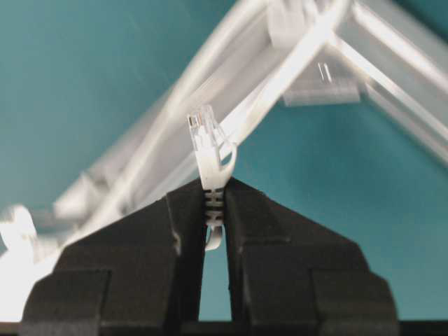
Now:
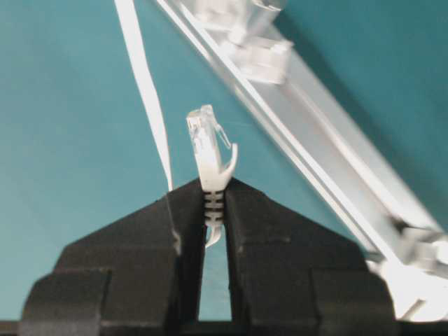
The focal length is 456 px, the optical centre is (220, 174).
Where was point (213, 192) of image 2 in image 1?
moved
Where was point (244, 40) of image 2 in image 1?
out of view
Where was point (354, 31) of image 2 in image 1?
out of view
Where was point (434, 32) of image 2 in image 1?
out of view
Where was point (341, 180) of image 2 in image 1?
out of view
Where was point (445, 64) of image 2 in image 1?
out of view
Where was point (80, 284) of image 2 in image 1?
on the gripper
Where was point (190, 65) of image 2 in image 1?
out of view
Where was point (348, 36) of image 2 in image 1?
out of view
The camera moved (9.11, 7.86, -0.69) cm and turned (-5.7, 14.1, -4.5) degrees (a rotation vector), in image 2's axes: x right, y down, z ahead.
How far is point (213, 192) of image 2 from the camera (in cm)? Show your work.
In image 1: it moved, so can't triangulate
Depth ≈ 13.8 cm
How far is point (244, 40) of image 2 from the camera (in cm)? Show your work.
In image 1: out of view, so can't triangulate
Depth ≈ 22.5 cm
